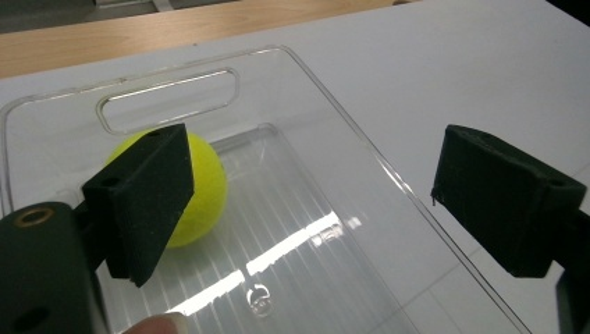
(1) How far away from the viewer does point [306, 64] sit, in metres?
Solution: Around 0.318 metres.
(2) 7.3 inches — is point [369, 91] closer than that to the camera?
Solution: No.
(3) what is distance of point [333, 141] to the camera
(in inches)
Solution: Point [333, 141] sits about 10.2 inches away.
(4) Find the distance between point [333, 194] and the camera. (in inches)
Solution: Somewhere near 9.0 inches.
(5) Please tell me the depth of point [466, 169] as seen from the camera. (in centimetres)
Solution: I'd estimate 8.6 centimetres.
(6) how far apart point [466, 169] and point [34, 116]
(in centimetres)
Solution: ~20.2 centimetres
